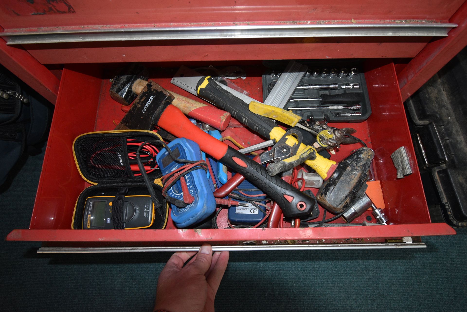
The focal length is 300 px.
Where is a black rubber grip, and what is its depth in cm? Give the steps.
Pixel: (270, 185)
Endpoints: (225, 153), (309, 213)
Span in pixels = sqrt((309 - 225)^2 + (213 - 153)^2) = 103 px
Physical span: about 15.6 cm
Distance = focal length * physical span / span in pixels = 300 * 15.6 / 103 = 45.4 cm
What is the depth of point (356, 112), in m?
0.54
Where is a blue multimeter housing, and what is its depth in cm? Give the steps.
Pixel: (192, 183)
Endpoints: (176, 138), (197, 222)
Span in pixels = sqrt((197 - 176)^2 + (222 - 138)^2) = 87 px
Physical span: about 12.9 cm
Distance = focal length * physical span / span in pixels = 300 * 12.9 / 87 = 44.5 cm
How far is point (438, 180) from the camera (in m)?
0.52
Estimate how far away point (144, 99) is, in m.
0.53
